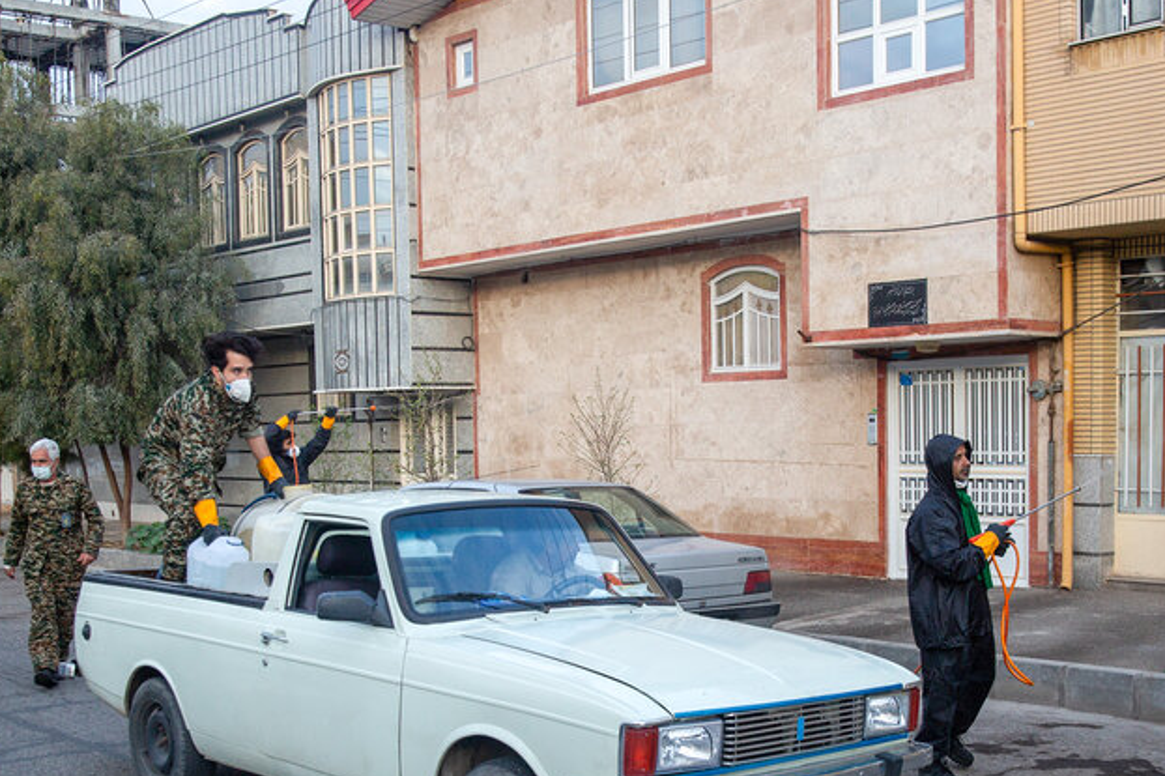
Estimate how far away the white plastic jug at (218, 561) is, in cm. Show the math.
Opposite edges: (186, 560), (249, 560)
Actual size ≈ 32.7 cm
Apparent size = 249 - 186 = 63 px
Focal length ≈ 1450 px
Distance from the camera = focal length * actual size / apparent size = 1450 * 32.7 / 63 = 752.6 cm
